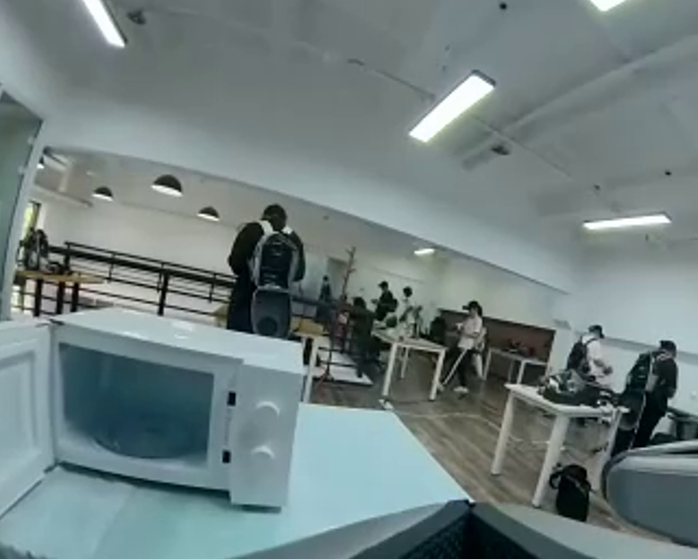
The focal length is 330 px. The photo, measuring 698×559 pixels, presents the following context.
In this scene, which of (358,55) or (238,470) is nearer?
(238,470)

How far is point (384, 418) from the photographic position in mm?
1075

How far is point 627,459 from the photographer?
0.239 ft

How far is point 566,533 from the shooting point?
0.171 ft

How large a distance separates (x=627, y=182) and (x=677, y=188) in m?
0.61

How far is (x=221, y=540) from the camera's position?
40.3cm

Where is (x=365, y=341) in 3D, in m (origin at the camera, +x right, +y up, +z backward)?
(0.203, -0.845, -4.526)

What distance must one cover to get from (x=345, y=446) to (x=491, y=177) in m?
4.50

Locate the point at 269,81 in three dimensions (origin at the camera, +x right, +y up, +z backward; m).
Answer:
(-0.989, 2.199, -3.700)

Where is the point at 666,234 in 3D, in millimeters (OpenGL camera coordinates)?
(4251, 868, -3187)

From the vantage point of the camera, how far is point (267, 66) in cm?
365.5

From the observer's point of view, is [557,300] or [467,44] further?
[557,300]

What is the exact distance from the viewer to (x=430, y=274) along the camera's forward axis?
5267 millimetres

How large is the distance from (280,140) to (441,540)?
418.3 cm

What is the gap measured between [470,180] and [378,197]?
1325 millimetres

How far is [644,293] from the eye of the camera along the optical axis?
3446mm

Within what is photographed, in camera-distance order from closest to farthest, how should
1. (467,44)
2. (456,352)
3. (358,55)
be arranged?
(467,44) < (358,55) < (456,352)

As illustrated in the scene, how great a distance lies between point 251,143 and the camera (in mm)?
3784

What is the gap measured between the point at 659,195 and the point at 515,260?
2.25 m

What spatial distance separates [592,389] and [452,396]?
249.1 cm

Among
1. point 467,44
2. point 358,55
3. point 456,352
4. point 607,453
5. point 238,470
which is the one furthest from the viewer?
point 456,352

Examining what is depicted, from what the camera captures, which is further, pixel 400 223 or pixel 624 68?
pixel 400 223

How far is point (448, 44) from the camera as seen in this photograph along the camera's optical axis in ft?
8.65
